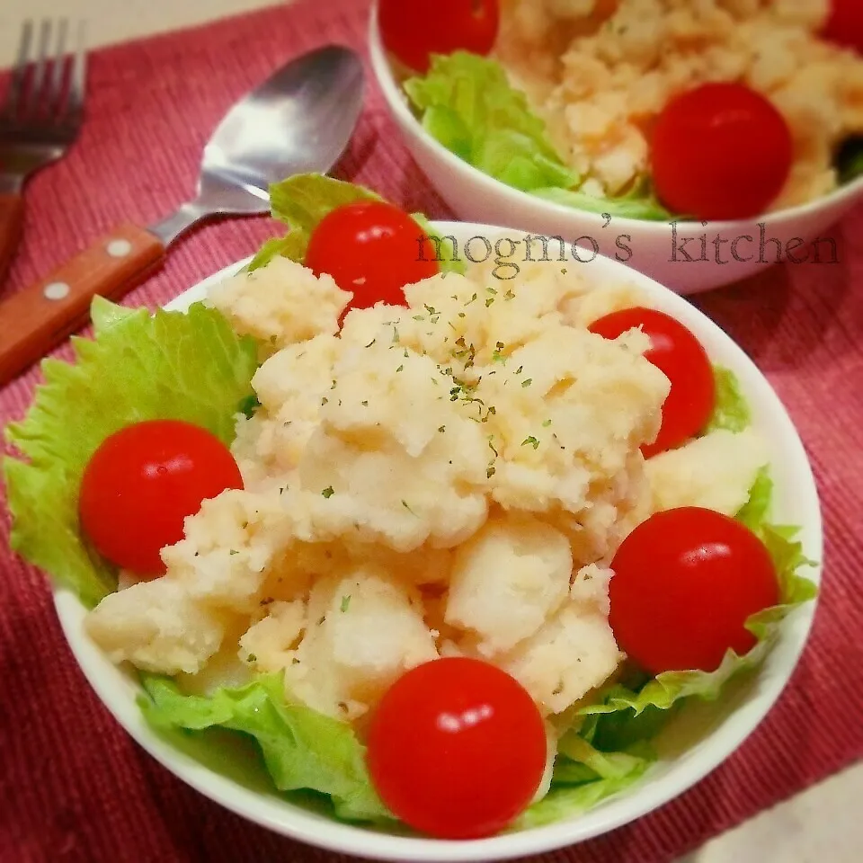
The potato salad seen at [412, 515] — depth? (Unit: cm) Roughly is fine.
23 centimeters

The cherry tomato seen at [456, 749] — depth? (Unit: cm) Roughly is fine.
22 centimeters

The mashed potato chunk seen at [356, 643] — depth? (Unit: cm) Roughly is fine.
23 centimeters

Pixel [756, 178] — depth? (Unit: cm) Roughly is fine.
31 centimeters

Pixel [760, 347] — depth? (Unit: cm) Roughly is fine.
34 centimeters

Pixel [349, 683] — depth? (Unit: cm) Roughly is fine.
23 centimeters

